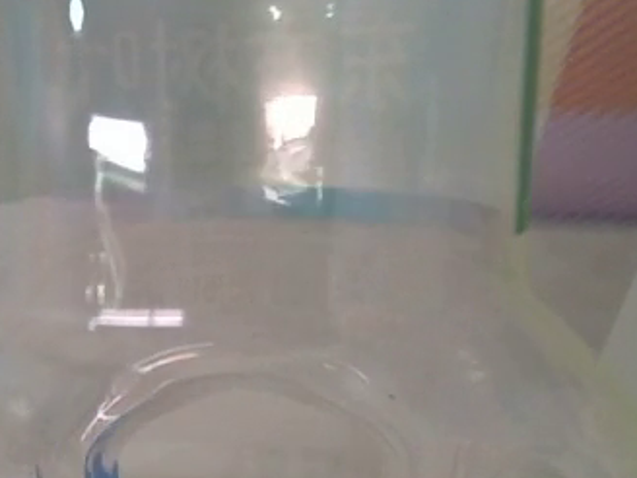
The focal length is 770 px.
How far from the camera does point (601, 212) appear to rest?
21.81 inches

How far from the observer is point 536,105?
496 millimetres

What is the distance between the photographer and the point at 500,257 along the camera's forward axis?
1.687 ft

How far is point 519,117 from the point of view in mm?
493

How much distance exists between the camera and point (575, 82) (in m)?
0.485
